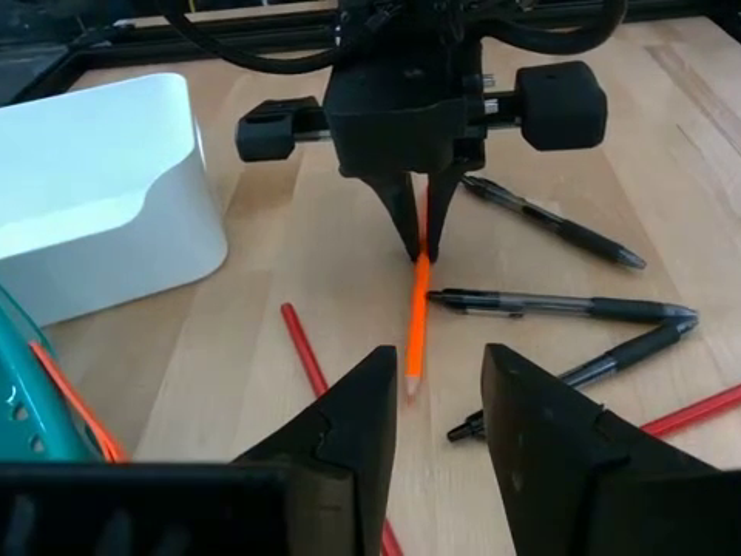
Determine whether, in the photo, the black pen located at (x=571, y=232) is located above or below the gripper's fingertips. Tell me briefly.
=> In the photo, the black pen located at (x=571, y=232) is above the gripper's fingertips.
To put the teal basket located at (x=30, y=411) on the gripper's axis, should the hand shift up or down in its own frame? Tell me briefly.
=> Go down.
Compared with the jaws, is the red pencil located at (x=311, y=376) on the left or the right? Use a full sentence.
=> Horizontally, the red pencil located at (x=311, y=376) is offset from the gripper to the left.
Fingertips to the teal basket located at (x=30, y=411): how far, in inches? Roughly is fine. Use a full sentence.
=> The teal basket located at (x=30, y=411) is located 5 in from the end effector's fingertips.
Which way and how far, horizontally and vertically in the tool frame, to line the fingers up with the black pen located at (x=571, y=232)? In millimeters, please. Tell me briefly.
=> Go 97 mm right and 20 mm down.
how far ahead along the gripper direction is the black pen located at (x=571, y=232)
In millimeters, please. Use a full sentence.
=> Only counting the approach direction, the black pen located at (x=571, y=232) is forward of the fingertip plane by 204 mm.
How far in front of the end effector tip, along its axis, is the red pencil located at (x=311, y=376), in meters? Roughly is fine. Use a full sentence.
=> To be level with the red pencil located at (x=311, y=376), the gripper must still advance 0.13 m.
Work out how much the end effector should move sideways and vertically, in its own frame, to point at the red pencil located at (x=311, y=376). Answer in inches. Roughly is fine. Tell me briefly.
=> Go 2 in left and 3 in down.
